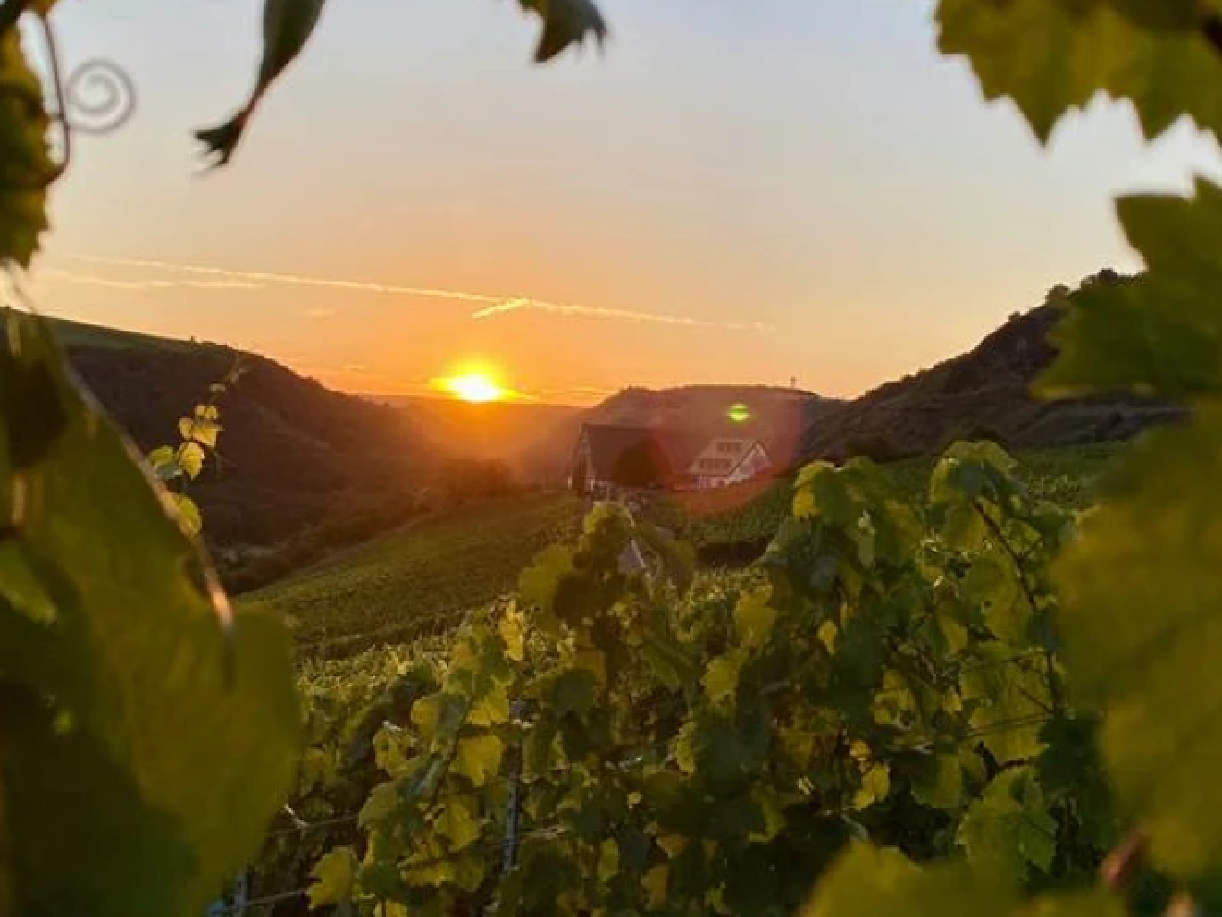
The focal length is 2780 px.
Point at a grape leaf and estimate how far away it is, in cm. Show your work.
Location: (133, 656)
Edge pixels: (11, 322), (217, 889)
Size in pixels = √((217 − 11)² + (889 − 322)²) = 603 px
Physical size ≈ 13.1 cm
Depth = focal length × physical size ÷ size in pixels = 2780 × 13.1 ÷ 603 = 60.4 cm
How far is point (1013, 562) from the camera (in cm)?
88.7
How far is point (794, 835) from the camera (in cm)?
86.0
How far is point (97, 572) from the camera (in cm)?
60.6
